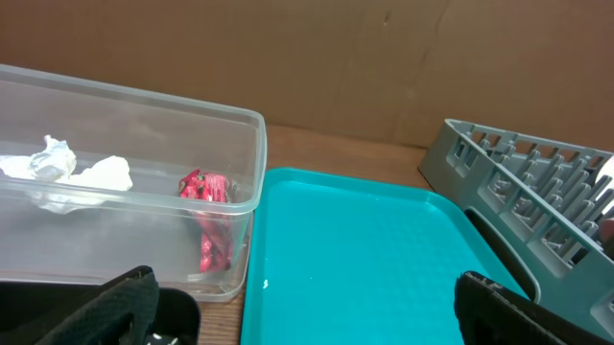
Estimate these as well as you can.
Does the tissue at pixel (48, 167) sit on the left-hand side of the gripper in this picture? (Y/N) Y
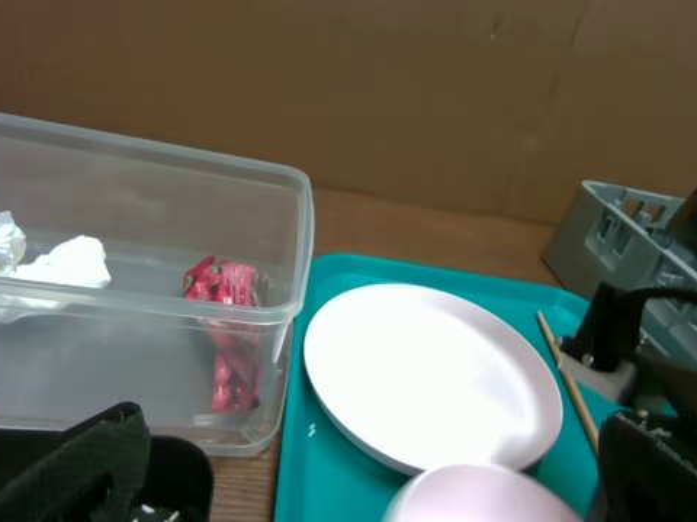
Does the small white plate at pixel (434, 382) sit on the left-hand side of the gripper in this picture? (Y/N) N
